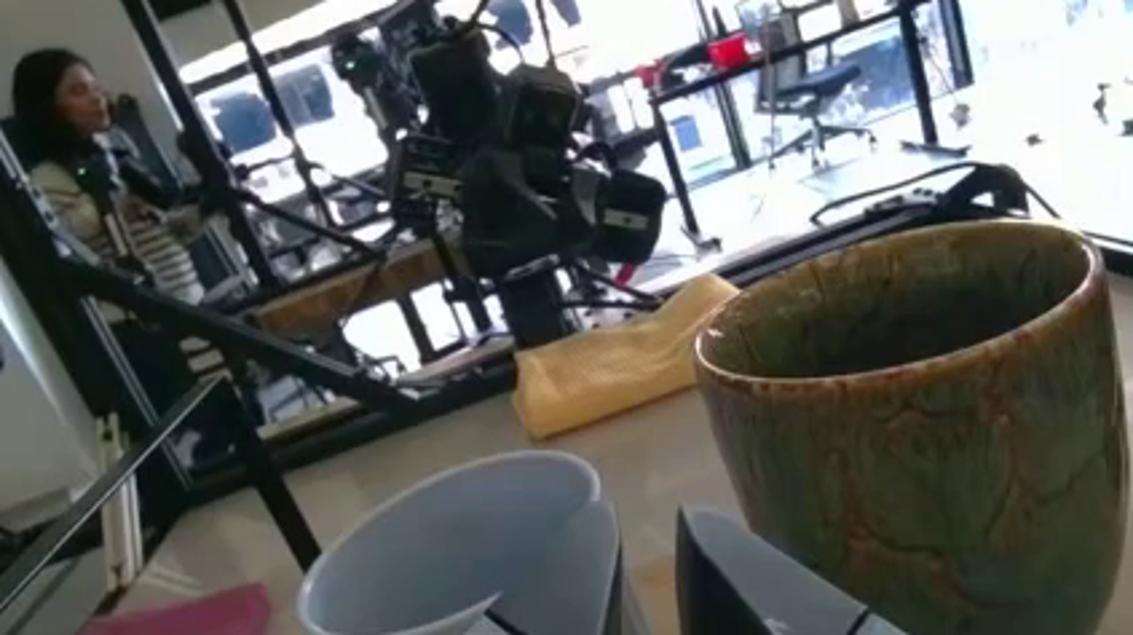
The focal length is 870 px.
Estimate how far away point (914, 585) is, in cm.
19.8
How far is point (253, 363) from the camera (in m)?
0.763
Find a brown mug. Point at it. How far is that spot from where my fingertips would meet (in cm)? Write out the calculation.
Where the fingertips would meet: at (672, 544), depth ≈ 10.9 cm
Brown mug: at (928, 421), depth ≈ 18.0 cm
Forward = object depth − fingertip depth = 18.0 − 10.9 = 7.1 cm
Right of the fingertips ≈ 6.0 cm
Down from the fingertips ≈ -1.3 cm
Straight-line distance = √(forward² + right² + down²) = √(7.1² + 6.0² + (-1.3)²) = 9.4 cm
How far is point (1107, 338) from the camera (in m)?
0.191
